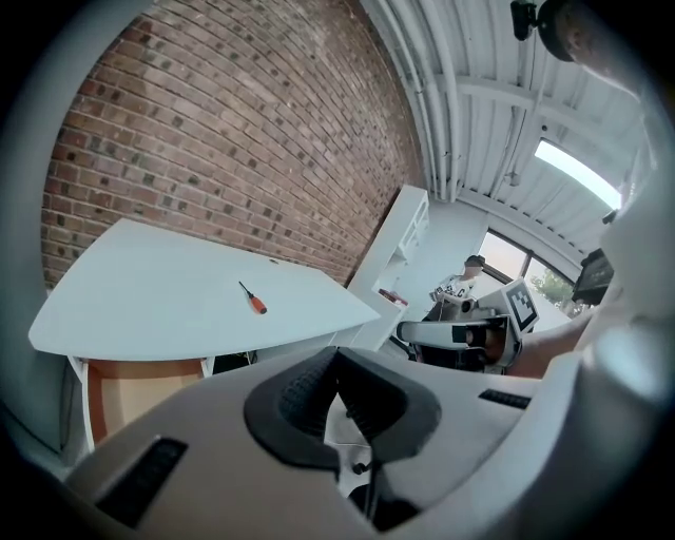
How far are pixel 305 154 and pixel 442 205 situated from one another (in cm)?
287.6

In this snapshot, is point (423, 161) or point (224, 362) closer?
point (224, 362)

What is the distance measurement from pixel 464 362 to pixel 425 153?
254.9 centimetres

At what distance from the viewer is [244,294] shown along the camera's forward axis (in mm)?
435

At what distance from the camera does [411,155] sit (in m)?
1.576

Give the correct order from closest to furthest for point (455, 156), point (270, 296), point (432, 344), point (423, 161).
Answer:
point (432, 344) < point (270, 296) < point (455, 156) < point (423, 161)

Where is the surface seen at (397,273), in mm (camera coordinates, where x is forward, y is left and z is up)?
(2143, -831, -44)

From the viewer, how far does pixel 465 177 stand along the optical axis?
2.073 metres

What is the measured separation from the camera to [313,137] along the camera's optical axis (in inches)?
28.81

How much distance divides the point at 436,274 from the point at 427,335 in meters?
2.819

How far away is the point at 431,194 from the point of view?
2619 mm

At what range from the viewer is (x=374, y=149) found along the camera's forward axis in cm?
110.7

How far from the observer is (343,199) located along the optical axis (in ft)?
3.753

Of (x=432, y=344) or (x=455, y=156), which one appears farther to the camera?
(x=455, y=156)

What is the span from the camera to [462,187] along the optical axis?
2326 millimetres

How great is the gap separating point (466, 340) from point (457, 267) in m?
2.910

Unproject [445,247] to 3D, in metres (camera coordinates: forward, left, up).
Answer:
(2.471, -1.896, 0.409)

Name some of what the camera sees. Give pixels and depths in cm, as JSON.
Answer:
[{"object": "small screwdriver", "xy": [251, 297], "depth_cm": 41.5}]
